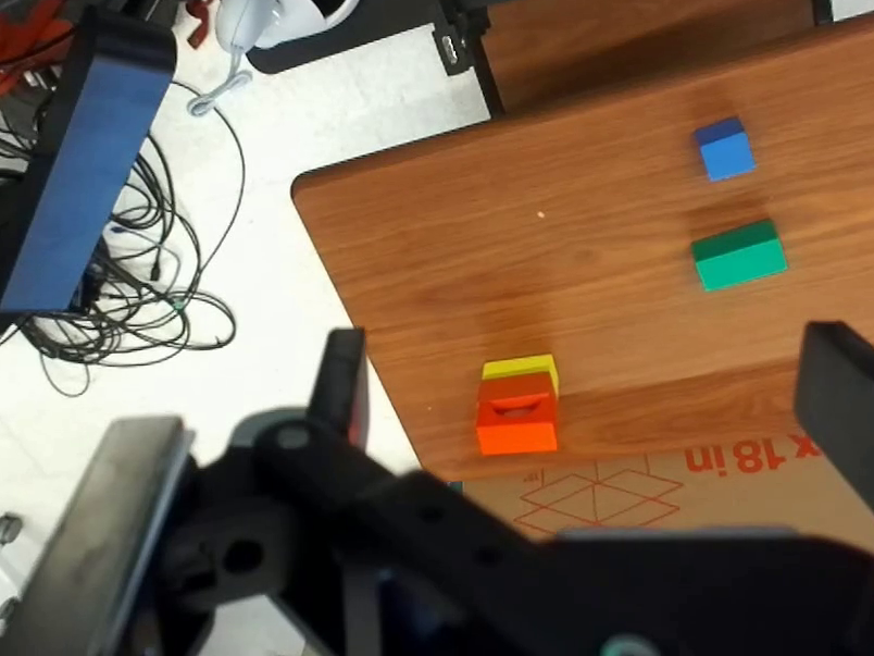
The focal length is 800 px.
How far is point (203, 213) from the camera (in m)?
1.609
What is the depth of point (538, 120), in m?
0.589
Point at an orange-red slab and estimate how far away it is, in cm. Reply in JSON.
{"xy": [507, 386], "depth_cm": 69.2}
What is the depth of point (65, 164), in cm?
36.7
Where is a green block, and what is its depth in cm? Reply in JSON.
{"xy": [741, 259], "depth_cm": 59.0}
